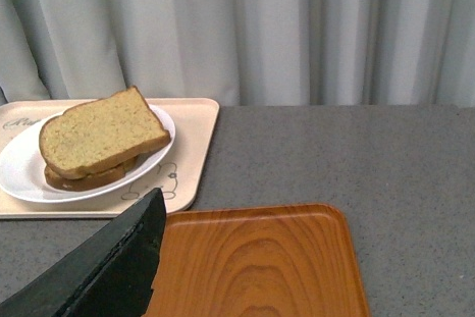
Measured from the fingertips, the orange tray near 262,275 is 13.2 inches away.
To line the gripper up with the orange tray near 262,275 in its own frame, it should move 1.5 inches to the left and 10.9 inches down.
